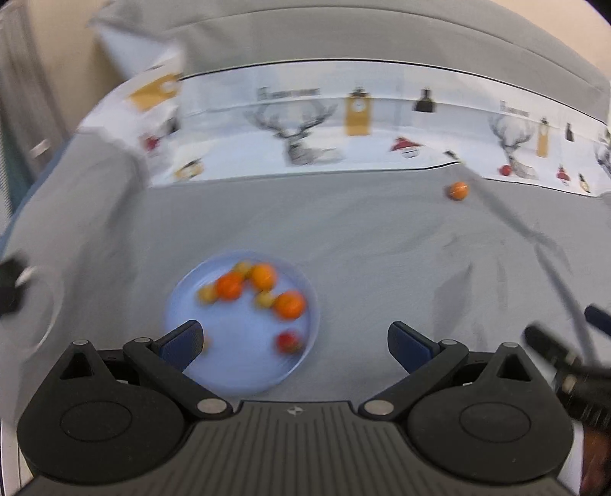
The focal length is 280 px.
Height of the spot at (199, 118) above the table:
7.0cm
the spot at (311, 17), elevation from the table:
27.4cm
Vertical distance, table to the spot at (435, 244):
0.0cm
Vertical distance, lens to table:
34.9cm
